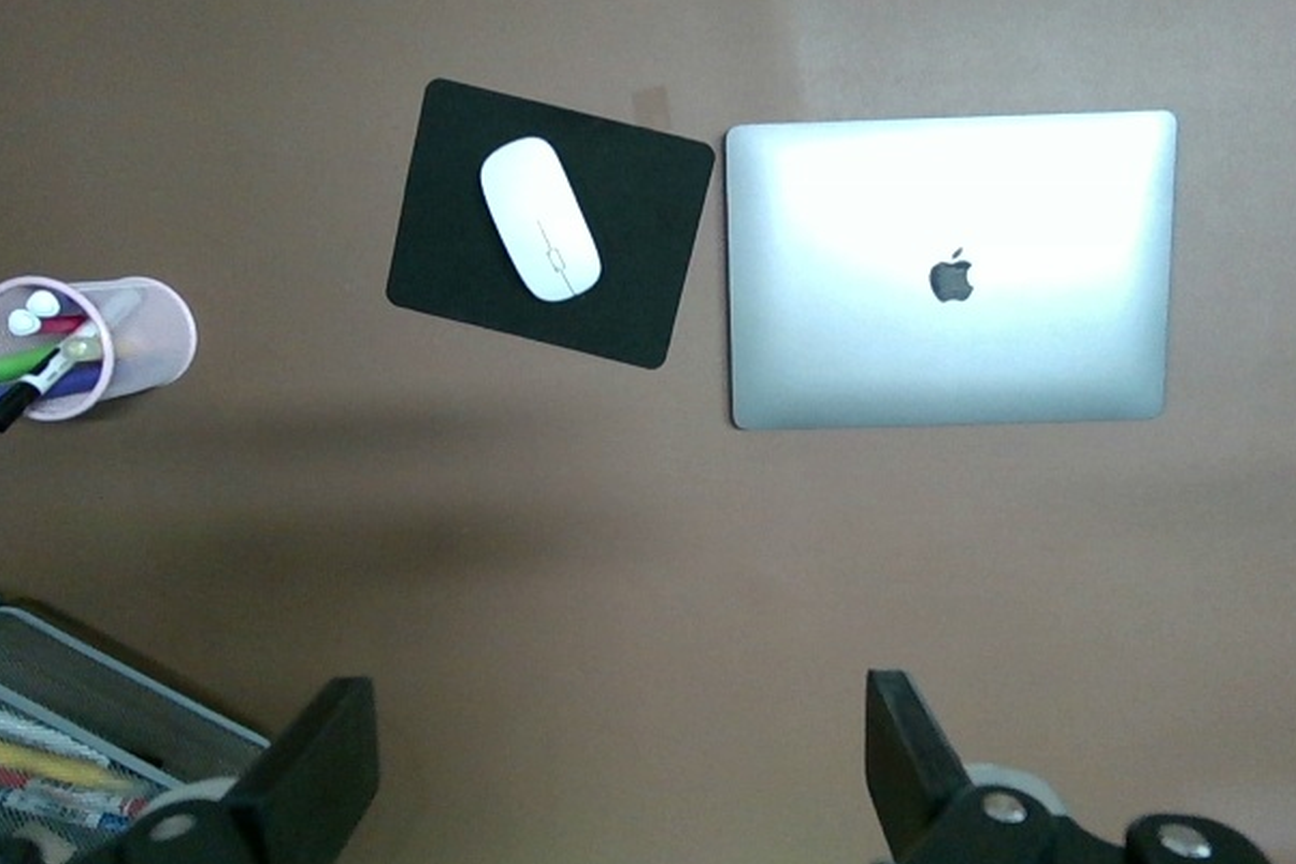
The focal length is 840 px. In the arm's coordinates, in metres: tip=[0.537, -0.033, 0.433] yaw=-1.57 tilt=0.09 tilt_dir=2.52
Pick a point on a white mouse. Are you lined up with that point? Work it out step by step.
White mouse: pixel (534, 207)
Going straight down, the gripper lands at: (694, 366)
Gap right in the image ≈ -0.107 m
Gap up in the image ≈ 0.112 m
Image right, in the arm's axes = (cos(yaw), sin(yaw)) = (cos(-1.57), sin(-1.57)) = (0.001, -1.000)
Image up, in the arm's axes = (-sin(yaw), cos(yaw)) = (1.000, 0.001)
Move = gap right · image right + gap up · image up = -0.107 · (0.001, -1.000) + 0.112 · (1.000, 0.001) = (0.112, 0.107) m
Target = tip + move = (0.537, -0.033) + (0.112, 0.107) = (0.649, 0.074) m
Distance to move = √(0.112² + 0.107²) = 0.155 m
Lined up (within 0.02 m)? 0.155 ≥ 0.02, so no
